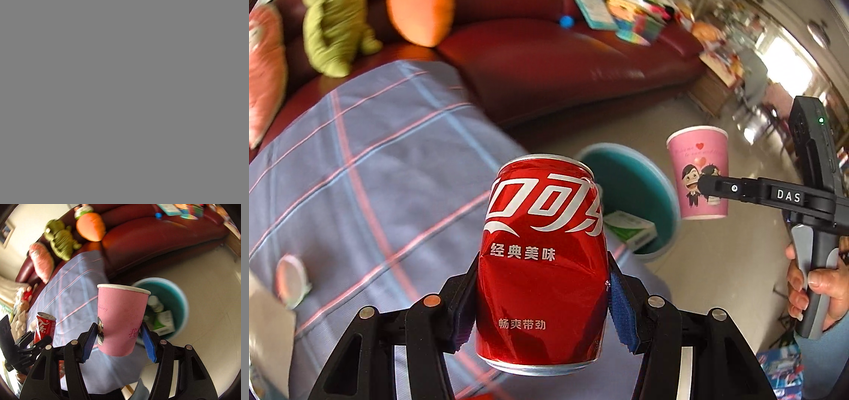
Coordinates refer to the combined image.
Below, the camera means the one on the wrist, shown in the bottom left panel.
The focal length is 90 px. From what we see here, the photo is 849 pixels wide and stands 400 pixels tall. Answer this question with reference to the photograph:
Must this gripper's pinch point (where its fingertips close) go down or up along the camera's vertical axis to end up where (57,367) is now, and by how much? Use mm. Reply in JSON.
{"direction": "down", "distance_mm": 22}

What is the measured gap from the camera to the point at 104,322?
3.90 inches

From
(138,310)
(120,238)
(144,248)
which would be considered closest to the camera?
(138,310)

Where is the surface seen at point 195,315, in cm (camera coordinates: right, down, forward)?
(59.9, 11.3, 54.4)

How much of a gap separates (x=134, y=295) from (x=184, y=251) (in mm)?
764

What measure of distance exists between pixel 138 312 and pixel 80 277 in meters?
0.373

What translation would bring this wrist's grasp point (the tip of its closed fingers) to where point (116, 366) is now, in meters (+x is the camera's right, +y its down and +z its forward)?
(-0.007, 0.126, 0.062)

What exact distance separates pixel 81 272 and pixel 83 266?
1.65 inches

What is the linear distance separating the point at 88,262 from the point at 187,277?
33.04 inches

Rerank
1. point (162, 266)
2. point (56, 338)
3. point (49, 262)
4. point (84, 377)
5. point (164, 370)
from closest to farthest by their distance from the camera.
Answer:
point (164, 370), point (84, 377), point (56, 338), point (162, 266), point (49, 262)

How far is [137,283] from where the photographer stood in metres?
0.334

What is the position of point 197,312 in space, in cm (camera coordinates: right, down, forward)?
(62.6, 8.5, 54.6)

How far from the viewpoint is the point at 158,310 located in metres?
0.418

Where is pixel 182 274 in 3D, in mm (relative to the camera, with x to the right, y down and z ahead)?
(603, -254, 704)

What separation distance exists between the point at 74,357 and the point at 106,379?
20.8 centimetres

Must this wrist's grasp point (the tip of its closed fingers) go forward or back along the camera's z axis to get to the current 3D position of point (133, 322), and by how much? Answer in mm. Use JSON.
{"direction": "back", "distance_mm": 33}

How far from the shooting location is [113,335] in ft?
0.317

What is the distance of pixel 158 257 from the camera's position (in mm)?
541

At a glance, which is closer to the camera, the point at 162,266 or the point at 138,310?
the point at 138,310

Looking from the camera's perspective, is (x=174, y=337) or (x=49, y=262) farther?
(x=49, y=262)

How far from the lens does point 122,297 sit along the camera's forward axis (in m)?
0.088

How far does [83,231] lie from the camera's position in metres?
0.629

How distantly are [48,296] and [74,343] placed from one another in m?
0.593

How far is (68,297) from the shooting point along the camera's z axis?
366mm

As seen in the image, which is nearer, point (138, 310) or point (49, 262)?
point (138, 310)

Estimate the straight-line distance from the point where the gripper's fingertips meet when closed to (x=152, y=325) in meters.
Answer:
0.267

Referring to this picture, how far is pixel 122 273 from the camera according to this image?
61.0 centimetres
